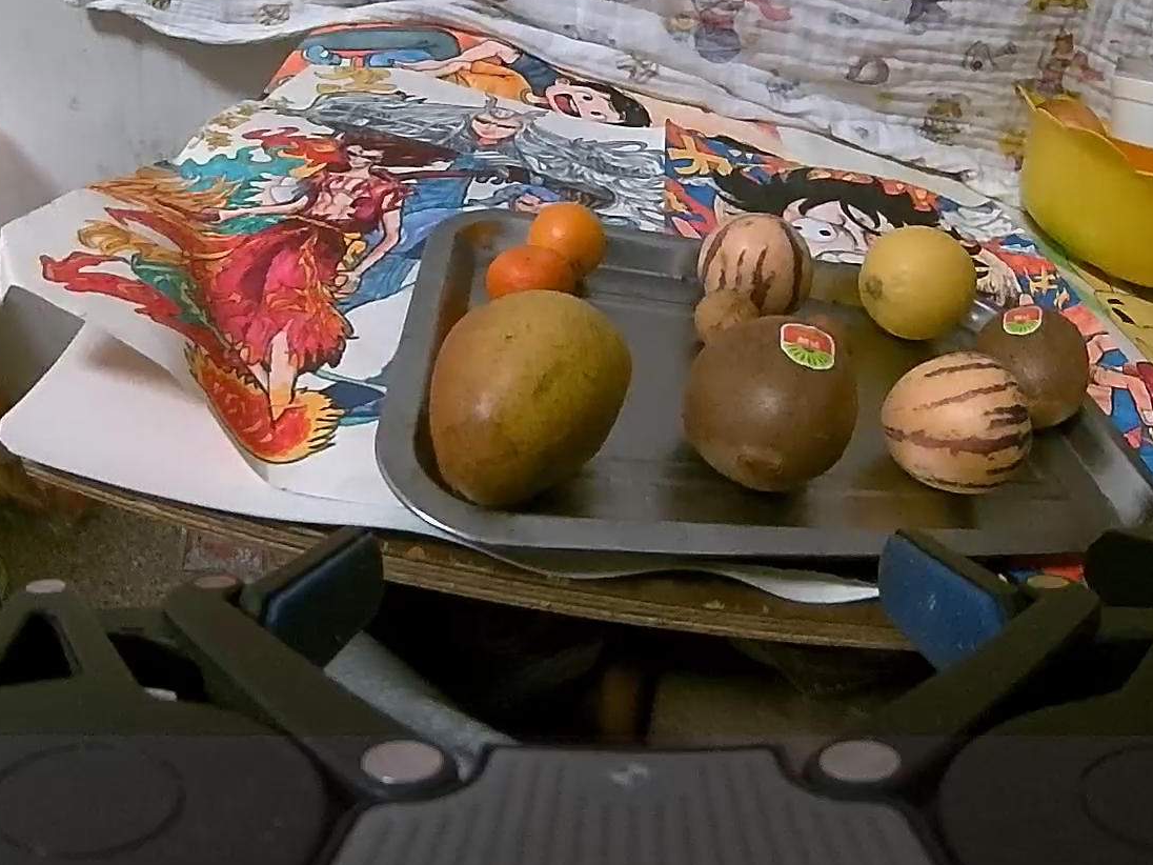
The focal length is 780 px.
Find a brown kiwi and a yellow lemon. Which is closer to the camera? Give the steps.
Brown kiwi: pixel (769, 401), depth ~ 22.7 cm
Yellow lemon: pixel (916, 281), depth ~ 34.5 cm
Depths: 22.7 < 34.5
Closer to the camera: brown kiwi
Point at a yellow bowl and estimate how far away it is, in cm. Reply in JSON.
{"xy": [1119, 221], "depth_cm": 48.4}
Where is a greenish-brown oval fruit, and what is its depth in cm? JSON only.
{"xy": [526, 409], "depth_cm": 19.6}
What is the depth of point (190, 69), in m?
0.61
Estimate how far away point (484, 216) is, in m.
0.35
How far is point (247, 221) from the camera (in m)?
0.31
